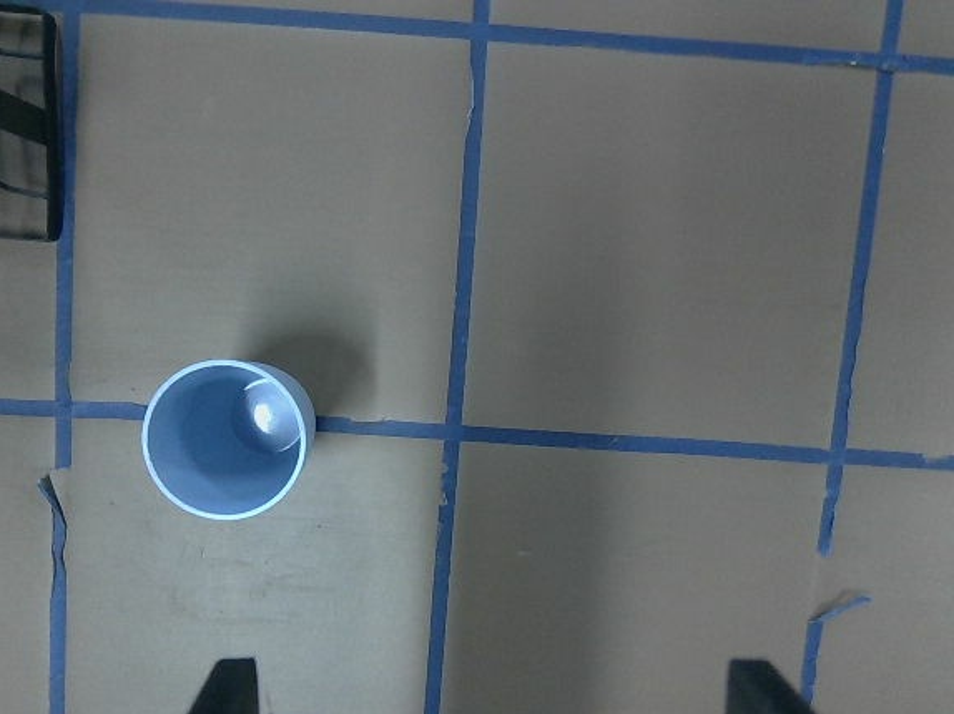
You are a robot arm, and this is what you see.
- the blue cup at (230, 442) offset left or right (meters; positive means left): +0.134
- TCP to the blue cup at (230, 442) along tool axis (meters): 0.314
